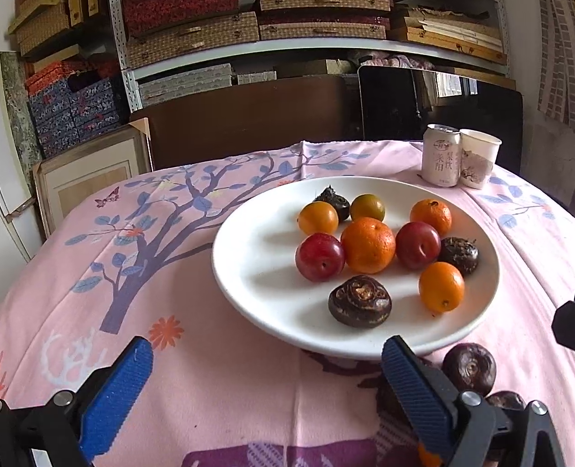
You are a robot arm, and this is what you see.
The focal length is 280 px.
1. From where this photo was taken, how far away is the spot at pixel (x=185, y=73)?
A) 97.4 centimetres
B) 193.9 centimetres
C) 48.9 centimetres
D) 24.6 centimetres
A
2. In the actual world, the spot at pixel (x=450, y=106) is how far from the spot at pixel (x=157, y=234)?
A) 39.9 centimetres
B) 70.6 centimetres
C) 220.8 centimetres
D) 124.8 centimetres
D
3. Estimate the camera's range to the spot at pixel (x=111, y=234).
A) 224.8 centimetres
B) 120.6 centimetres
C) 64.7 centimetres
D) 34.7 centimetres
D
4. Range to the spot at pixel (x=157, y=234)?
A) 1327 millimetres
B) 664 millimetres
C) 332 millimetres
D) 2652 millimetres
C
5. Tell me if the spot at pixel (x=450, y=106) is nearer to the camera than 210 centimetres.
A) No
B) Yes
B
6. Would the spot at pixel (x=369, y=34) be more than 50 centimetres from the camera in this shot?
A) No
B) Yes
B
